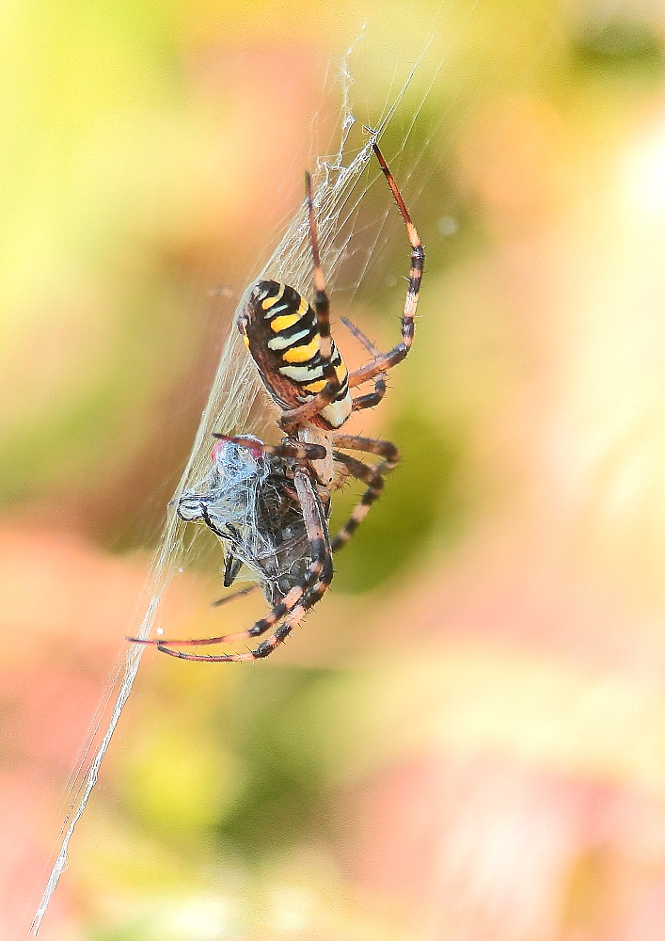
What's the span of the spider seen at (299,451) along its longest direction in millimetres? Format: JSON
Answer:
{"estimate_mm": 40}
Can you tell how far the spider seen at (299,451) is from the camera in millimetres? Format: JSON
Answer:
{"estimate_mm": 74}
